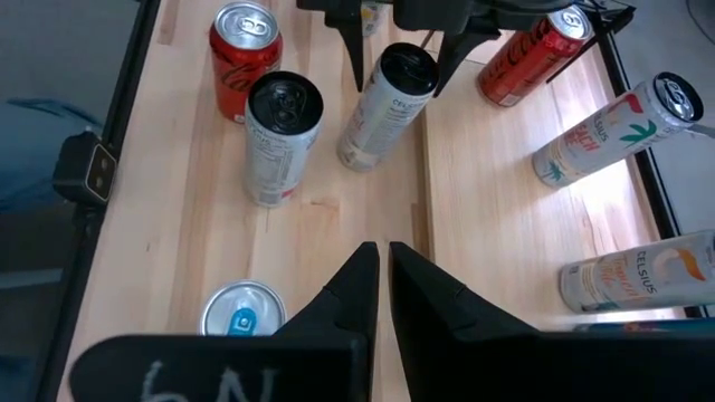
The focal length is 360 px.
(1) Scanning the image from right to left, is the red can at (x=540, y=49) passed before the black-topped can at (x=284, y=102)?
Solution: yes
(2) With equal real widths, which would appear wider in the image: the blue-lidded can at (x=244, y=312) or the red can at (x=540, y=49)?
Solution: the blue-lidded can
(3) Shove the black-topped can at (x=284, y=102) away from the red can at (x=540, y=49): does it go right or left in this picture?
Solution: left
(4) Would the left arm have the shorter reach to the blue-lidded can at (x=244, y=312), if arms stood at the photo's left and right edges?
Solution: yes
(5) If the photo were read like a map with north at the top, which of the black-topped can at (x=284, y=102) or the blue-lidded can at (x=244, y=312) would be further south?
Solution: the blue-lidded can
